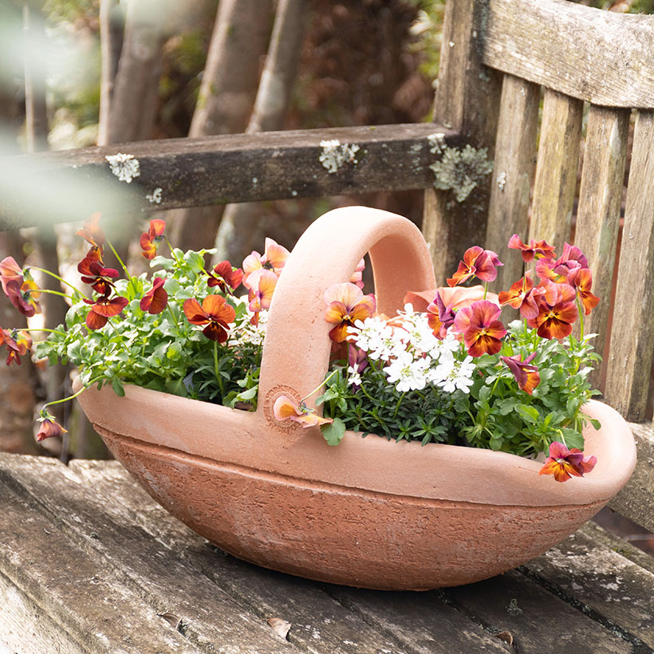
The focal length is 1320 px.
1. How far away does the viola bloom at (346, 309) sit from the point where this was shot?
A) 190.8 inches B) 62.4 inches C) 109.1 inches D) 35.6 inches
D) 35.6 inches
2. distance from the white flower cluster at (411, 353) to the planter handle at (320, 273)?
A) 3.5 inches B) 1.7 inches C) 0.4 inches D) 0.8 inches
A) 3.5 inches
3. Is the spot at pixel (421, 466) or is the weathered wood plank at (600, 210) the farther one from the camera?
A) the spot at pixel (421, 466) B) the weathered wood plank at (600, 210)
B) the weathered wood plank at (600, 210)
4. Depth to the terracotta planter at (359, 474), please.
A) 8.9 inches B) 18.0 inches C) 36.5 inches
C) 36.5 inches
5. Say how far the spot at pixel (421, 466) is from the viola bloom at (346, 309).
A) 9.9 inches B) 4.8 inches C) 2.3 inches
B) 4.8 inches
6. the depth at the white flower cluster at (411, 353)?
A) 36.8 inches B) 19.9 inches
A) 36.8 inches
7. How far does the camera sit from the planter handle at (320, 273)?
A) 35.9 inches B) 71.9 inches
A) 35.9 inches
